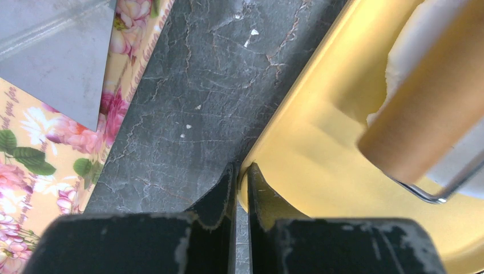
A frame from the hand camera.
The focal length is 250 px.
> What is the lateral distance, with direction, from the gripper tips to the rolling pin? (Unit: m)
right by 0.071
